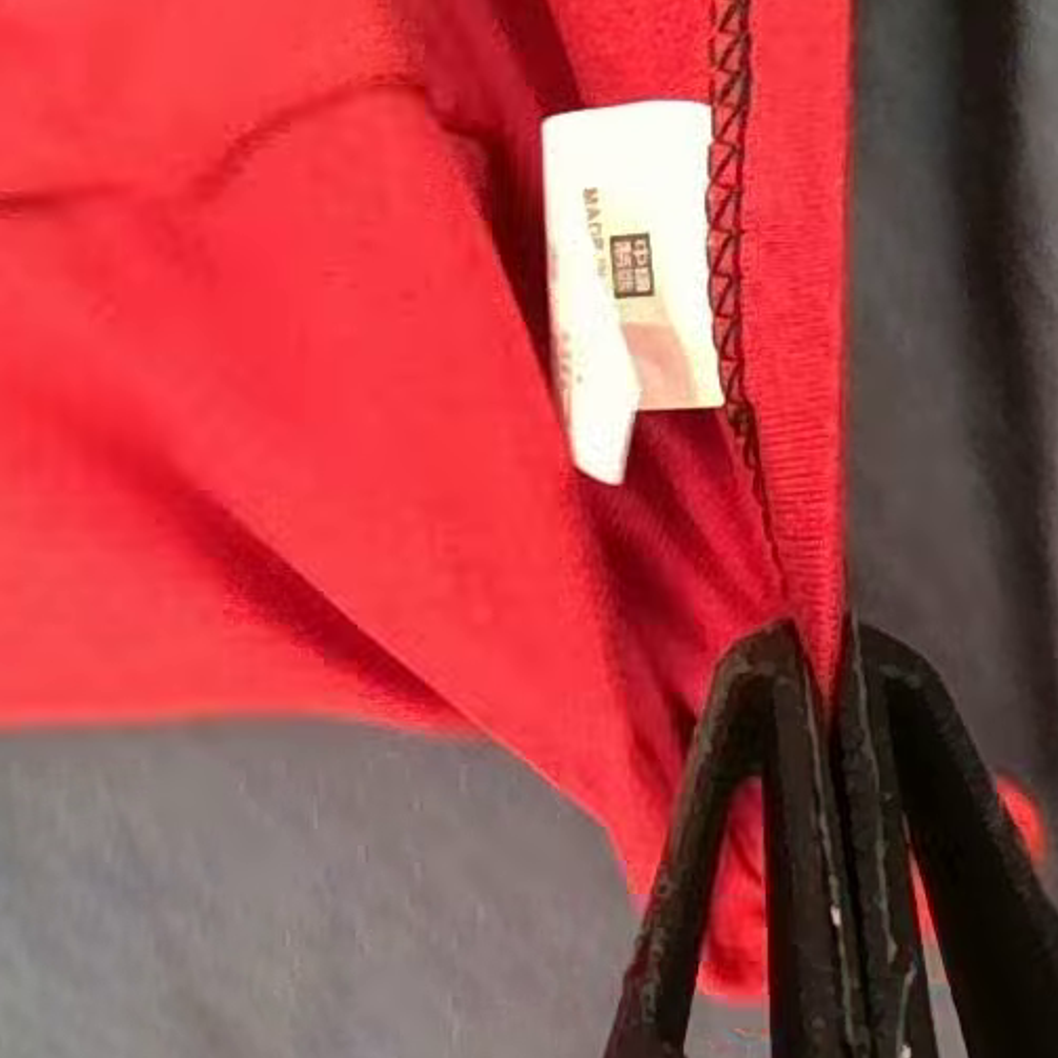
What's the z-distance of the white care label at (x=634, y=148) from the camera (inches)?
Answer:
4.7 in
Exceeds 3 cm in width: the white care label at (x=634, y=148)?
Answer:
no
